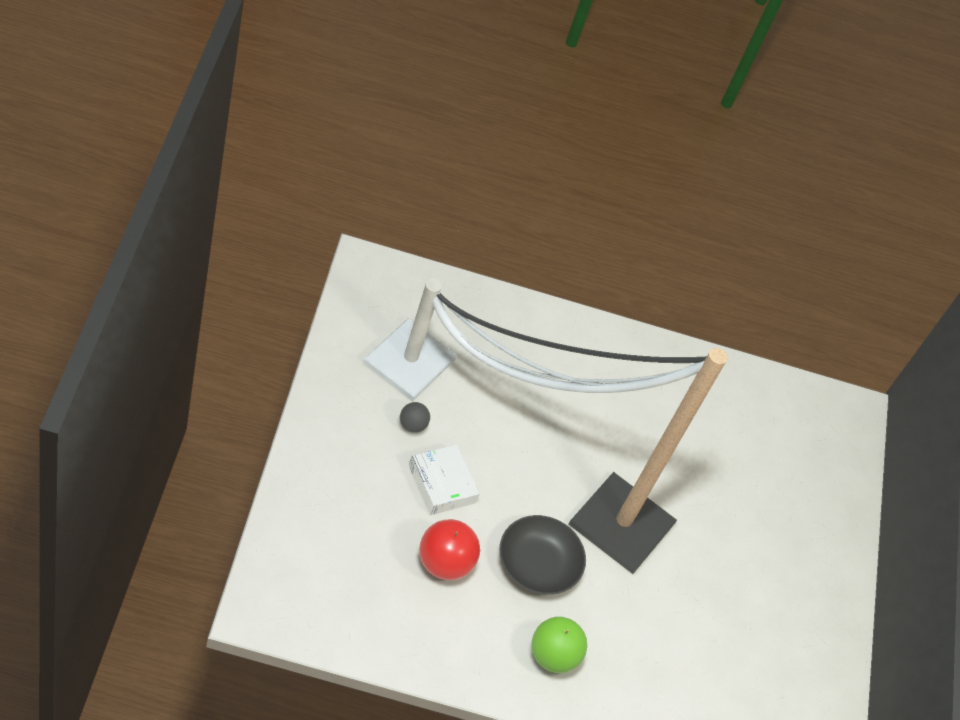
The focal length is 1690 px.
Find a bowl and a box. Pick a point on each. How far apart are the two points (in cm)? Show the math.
Bowl: pixel (542, 554), depth ≈ 229.2 cm
Box: pixel (443, 479), depth ≈ 229.8 cm
Difference across the image ≈ 16.8 cm
Depth difference = 229.8 - 229.2 = 0.6 cm
Distance = sqrt(difference across the image^2 + depth difference^2) = sqrt(16.8^2 + 0.6^2) = 16.8 cm
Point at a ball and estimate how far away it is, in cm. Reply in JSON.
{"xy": [415, 417], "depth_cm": 233.1}
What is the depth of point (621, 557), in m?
2.302
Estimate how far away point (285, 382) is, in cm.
317.8
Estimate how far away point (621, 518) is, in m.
2.321
